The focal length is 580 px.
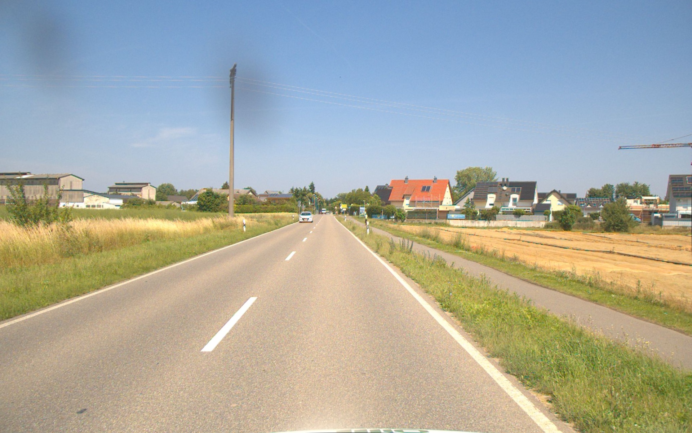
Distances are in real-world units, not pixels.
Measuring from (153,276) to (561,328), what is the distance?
9703 millimetres

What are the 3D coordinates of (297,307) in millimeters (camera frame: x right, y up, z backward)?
(-855, -1440, -9252)

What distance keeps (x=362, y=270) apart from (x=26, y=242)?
31.2 ft

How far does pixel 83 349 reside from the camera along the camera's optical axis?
21.2 feet

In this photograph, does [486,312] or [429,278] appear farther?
[429,278]

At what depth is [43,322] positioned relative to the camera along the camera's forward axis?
8156mm

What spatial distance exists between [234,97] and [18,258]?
30.7 m

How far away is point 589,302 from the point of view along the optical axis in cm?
1419

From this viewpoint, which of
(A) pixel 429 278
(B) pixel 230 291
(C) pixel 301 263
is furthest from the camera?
(C) pixel 301 263

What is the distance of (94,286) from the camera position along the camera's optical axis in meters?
11.6

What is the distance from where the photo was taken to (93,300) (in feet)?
33.4

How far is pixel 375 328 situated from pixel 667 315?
758 centimetres

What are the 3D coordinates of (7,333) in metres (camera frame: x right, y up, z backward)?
(-4.37, -1.46, -7.39)

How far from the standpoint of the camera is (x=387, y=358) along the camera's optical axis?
6275 millimetres

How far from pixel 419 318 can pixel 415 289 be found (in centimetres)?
338

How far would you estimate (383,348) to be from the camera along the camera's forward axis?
6.79 m

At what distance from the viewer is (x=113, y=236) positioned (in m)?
22.7

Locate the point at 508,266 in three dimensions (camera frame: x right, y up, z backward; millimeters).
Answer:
(6175, -2019, -22927)

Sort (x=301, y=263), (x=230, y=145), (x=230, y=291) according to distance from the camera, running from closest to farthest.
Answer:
(x=230, y=291) → (x=301, y=263) → (x=230, y=145)

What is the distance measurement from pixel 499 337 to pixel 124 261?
12.5m

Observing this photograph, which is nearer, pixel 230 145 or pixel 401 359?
pixel 401 359

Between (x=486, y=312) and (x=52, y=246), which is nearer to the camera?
(x=486, y=312)

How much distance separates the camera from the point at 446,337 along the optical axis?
733cm
